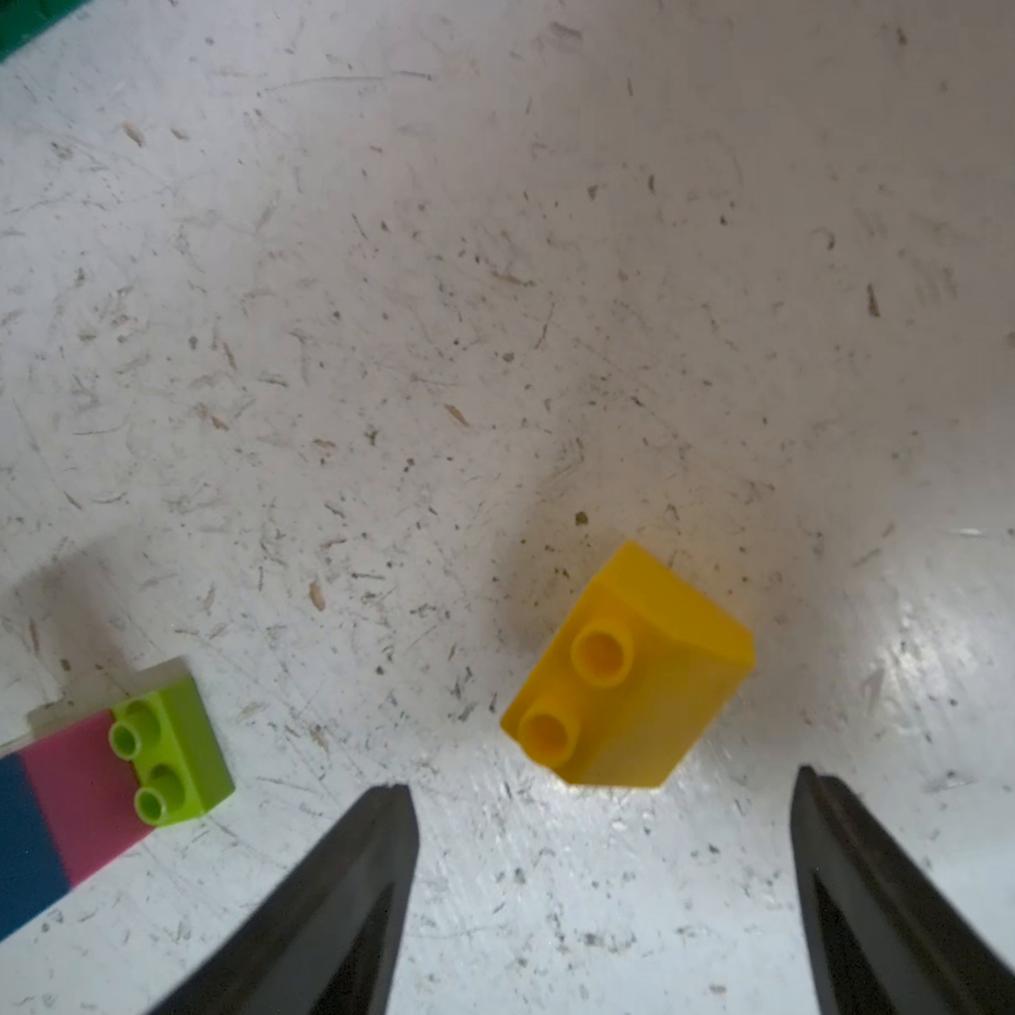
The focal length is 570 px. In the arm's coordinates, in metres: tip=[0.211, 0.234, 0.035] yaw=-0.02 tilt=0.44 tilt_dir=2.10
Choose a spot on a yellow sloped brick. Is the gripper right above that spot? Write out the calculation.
Yellow sloped brick: at (633, 677)
Going straight down, the gripper lands at: (605, 797)
Error right in the picture ≈ 0.006 m
Error up in the picture ≈ 0.023 m
Picture right, in the arm's axes = (cos(yaw), sin(yaw)) = (cos(-0.02), sin(-0.02)) = (1.000, -0.020)
Picture up, in the arm's axes = (-sin(yaw), cos(yaw)) = (0.020, 1.000)
Move = error right × picture right + error up × picture up = 0.006 × (1.000, -0.020) + 0.023 × (0.020, 1.000) = (0.006, 0.023) m
Goal = tip + move = (0.211, 0.234) + (0.006, 0.023) = (0.217, 0.257) m
Distance to move = √(0.006² + 0.023²) = 0.024 m
Lined up (within 0.02 m)? 0.024 ≥ 0.02, so no
